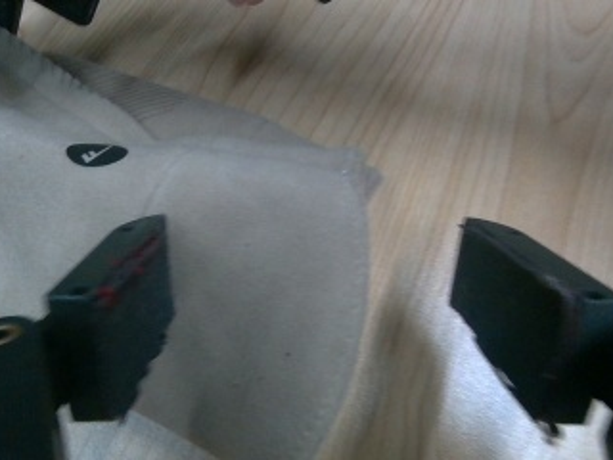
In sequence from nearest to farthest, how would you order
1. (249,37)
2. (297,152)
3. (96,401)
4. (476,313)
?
(96,401), (476,313), (297,152), (249,37)

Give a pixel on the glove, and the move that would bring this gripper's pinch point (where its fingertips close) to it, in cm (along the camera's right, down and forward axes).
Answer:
(31,192), offset (-6.8, -1.7, -1.8)

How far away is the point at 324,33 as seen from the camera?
6.73 inches

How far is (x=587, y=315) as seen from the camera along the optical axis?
6.5 centimetres

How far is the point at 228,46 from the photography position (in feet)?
0.556

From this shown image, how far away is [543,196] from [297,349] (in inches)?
3.76

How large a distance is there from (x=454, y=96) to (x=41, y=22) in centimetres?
18.4

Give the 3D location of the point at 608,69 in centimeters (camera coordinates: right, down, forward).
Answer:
(10.8, -5.7, 15.7)

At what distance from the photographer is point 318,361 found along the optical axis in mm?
90

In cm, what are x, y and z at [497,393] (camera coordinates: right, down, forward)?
(4.9, 4.2, 11.1)

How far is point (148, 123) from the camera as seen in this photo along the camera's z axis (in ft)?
0.469

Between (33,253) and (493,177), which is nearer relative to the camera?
(33,253)

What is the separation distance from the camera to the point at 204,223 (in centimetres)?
9.1

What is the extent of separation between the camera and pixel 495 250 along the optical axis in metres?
0.083

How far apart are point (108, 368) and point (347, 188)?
61 mm

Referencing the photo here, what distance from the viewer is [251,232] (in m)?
0.091

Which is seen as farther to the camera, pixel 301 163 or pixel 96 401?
pixel 301 163

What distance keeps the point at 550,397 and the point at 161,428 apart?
7.8 centimetres
